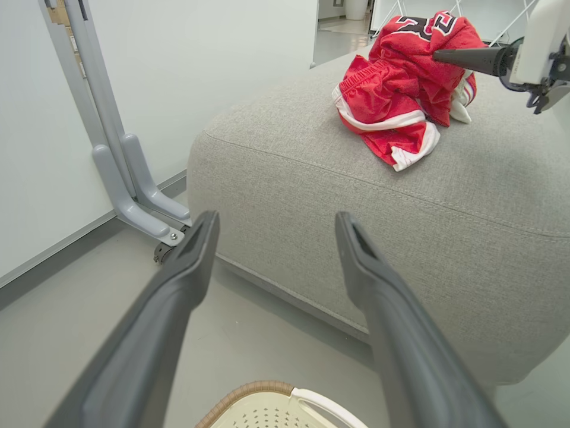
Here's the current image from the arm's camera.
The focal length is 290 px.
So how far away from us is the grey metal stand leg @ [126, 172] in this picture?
Somewhere near 25.8 in.

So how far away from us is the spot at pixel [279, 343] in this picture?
Somewhere near 20.6 in.

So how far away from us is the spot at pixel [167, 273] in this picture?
Somewhere near 3.0 in.

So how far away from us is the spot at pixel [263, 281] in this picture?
Somewhere near 19.5 in.

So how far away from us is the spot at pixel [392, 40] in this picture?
Somewhere near 13.2 in.

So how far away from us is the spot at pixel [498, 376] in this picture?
Somewhere near 14.2 in.

